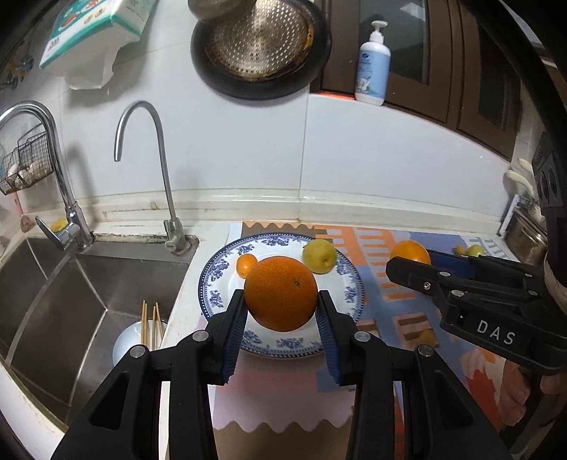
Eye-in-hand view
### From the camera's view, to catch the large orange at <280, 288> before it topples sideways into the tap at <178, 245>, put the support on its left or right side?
Left.

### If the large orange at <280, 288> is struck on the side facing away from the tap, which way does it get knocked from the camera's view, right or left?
Left.

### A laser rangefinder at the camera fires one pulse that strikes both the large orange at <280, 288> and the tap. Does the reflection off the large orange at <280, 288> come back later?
No.

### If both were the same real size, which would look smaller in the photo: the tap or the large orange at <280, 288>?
The tap.

